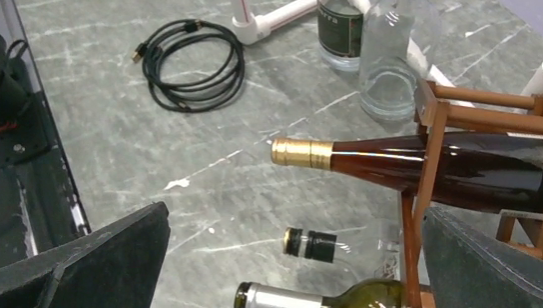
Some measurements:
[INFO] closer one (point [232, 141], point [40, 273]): Point [40, 273].
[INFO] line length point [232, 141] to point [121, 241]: 0.491 m.
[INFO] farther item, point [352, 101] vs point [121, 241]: Point [352, 101].
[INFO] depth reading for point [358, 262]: 0.490 m.
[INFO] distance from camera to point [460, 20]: 0.670 m.
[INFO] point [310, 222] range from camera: 0.534 m.
